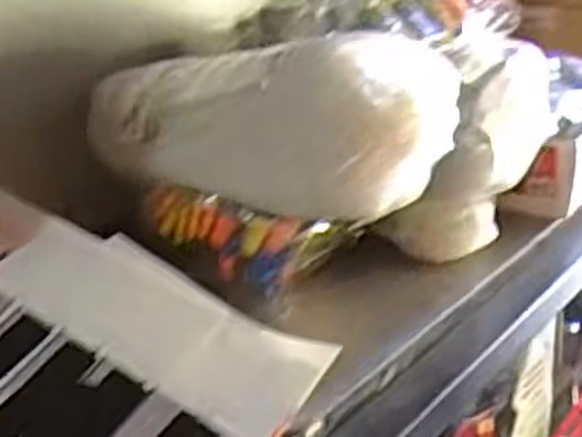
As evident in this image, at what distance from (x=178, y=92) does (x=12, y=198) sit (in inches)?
5.03

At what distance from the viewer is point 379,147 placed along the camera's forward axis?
500 mm

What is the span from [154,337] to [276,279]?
132 millimetres

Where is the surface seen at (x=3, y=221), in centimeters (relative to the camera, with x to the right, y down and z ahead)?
(-18.3, 0.2, 55.3)

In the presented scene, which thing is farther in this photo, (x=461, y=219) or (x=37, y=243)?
(x=461, y=219)

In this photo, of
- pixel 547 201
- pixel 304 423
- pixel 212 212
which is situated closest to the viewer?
pixel 304 423

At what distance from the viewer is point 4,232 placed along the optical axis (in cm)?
54.8

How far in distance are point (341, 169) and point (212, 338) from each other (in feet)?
0.415

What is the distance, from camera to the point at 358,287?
0.629 metres

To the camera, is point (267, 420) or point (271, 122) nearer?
point (267, 420)

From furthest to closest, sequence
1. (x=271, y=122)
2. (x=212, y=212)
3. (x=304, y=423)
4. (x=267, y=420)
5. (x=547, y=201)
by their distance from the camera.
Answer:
1. (x=547, y=201)
2. (x=212, y=212)
3. (x=271, y=122)
4. (x=304, y=423)
5. (x=267, y=420)

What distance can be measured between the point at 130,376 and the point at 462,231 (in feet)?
0.947

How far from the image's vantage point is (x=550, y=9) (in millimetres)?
1047

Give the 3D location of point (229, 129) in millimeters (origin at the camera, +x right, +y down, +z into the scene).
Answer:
(-38, -56, 541)

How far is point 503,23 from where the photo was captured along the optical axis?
640mm

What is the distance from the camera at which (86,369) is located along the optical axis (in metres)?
0.442

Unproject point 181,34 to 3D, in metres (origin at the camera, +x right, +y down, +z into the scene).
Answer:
(-0.092, -0.154, 0.730)

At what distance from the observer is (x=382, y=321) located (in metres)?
0.582

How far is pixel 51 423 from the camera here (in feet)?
1.382

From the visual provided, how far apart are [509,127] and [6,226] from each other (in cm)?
34.7

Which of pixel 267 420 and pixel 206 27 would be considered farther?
pixel 206 27

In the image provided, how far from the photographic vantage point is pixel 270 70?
519 millimetres
